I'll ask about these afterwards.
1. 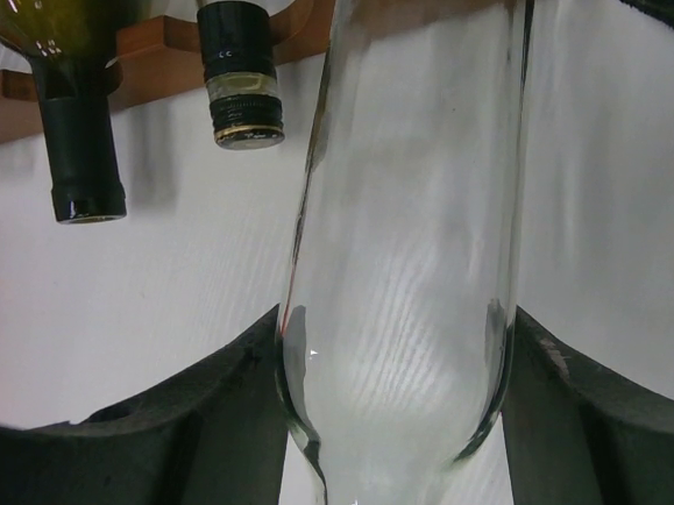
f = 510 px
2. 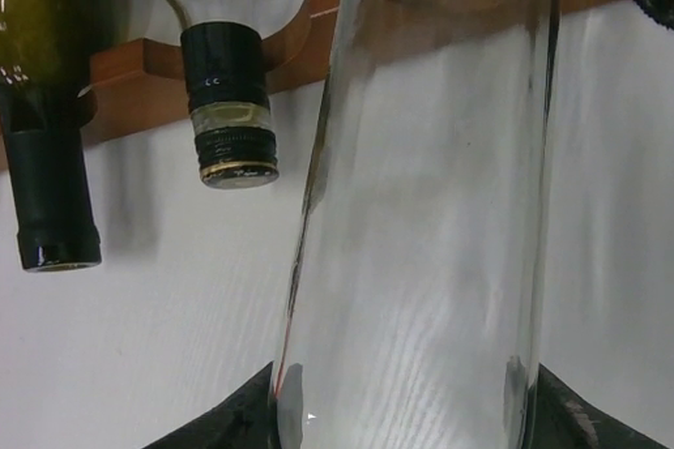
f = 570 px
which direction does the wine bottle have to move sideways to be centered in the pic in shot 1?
Right
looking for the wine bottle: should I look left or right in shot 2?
Left
